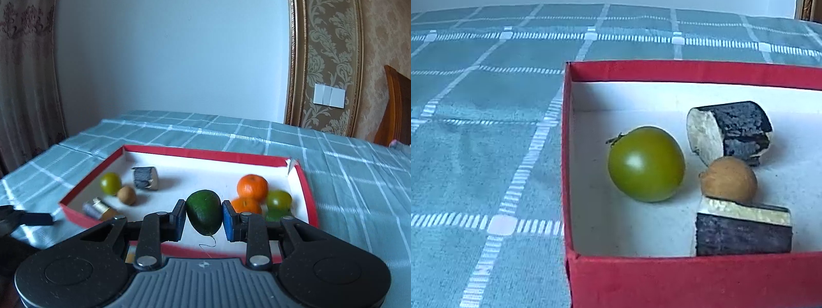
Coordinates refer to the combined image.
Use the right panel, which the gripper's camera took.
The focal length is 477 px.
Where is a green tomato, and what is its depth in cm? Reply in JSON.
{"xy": [646, 164], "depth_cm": 20.4}
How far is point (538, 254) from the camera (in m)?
0.19
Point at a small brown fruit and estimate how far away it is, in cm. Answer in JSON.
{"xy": [728, 180], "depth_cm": 20.4}
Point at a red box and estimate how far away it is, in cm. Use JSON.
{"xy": [802, 287], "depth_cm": 16.2}
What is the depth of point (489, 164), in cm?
24.8
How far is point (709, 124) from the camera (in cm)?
23.1
